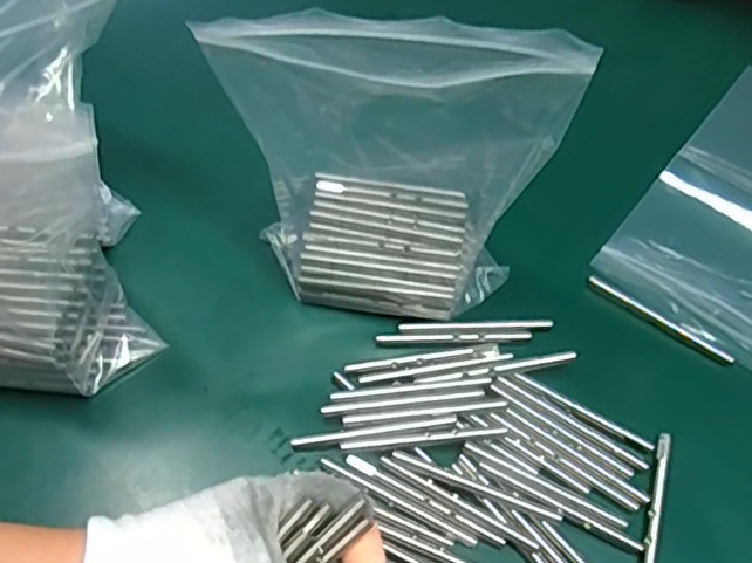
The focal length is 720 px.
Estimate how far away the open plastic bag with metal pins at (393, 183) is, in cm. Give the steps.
Endpoints: (202, 53), (600, 53)
True size ≈ 17.9 cm
Size in pixels = 600 − 202 = 398 px
Depth = focal length × true size / size in pixels = 720 × 17.9 / 398 = 32.4 cm
